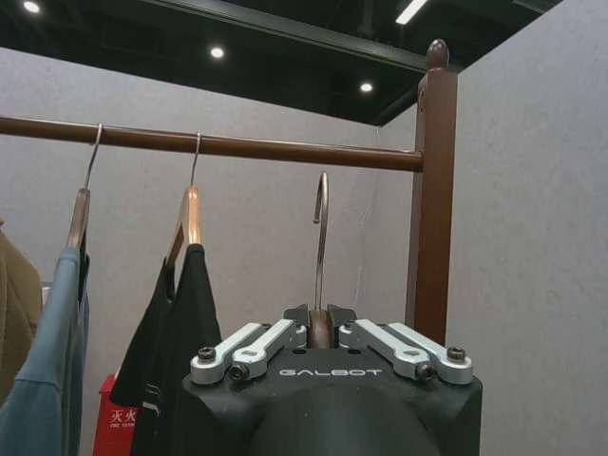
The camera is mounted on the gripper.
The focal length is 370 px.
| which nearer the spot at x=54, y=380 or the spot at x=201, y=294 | spot at x=54, y=380 |
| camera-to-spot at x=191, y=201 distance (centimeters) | 42.1 |
